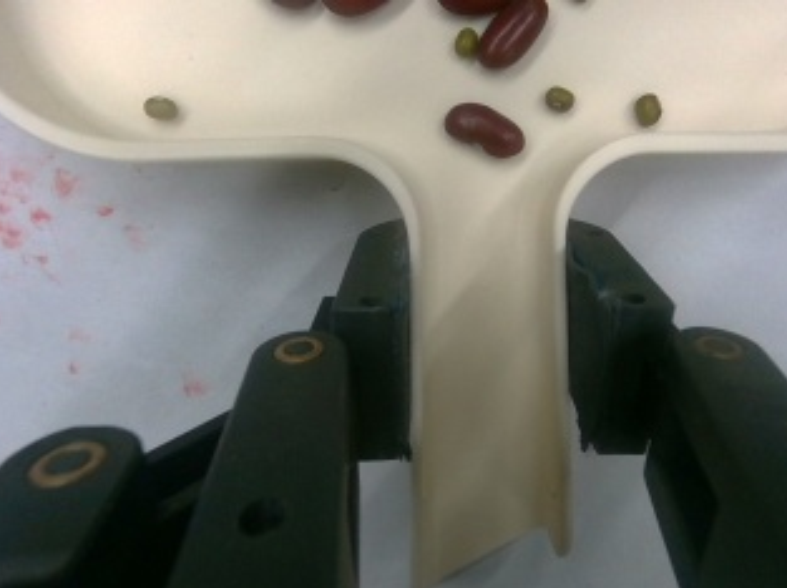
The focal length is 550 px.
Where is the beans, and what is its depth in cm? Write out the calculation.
Location: (486, 124)
Edges: (448, 111), (520, 147)
Size in the image = √((520 - 448)² + (147 - 111)²) = 80 px
True size ≈ 1.4 cm
Distance = focal length × true size / size in the image = 550 × 1.4 / 80 = 9.6 cm
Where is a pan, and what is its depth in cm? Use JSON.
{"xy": [297, 76], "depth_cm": 9.7}
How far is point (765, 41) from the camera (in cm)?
9.6
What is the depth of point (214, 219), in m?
0.106
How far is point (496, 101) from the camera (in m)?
0.097
